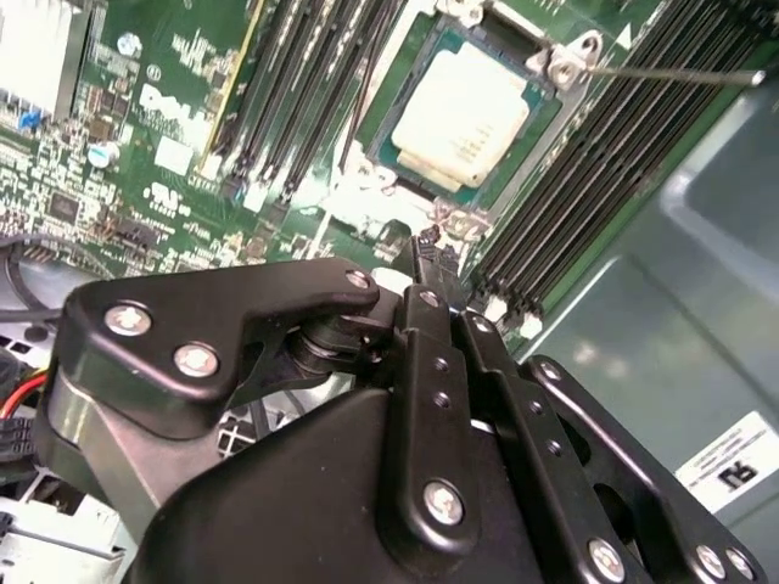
A gripper closing on the cpu needs an opening of about 4 cm.
Checking the cpu against the thin locking lever, the farther from the camera turns out to be the cpu.
The vector from the cpu @ (463, 114) to the thin locking lever @ (670, 73) has a length of 7 cm.
